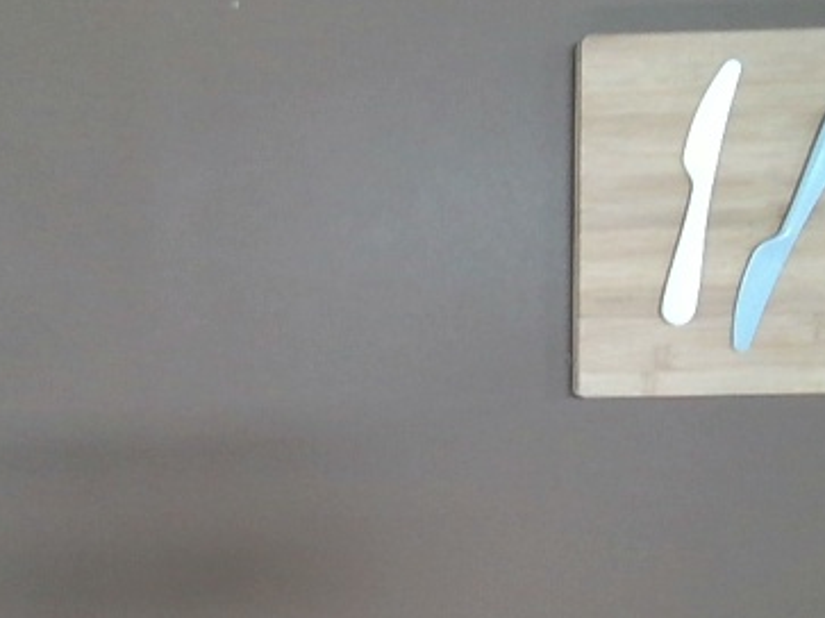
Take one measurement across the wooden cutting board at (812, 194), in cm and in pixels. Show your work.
Actual size ≈ 23.8 cm
Edges: (809, 30), (816, 391)
Size in the image = sqrt((816 - 809)^2 + (391 - 30)^2) = 361 px
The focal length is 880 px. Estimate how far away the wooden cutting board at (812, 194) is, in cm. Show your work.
Distance from the camera = focal length * actual size / size in the image = 880 * 23.8 / 361 = 58.0 cm
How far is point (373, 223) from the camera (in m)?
0.60
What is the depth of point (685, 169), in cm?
58.1
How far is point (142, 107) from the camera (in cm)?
59.7
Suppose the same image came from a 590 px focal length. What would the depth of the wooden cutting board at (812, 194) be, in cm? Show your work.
Distance from the camera = focal length * actual size / size in the image = 590 * 23.8 / 361 = 38.9 cm
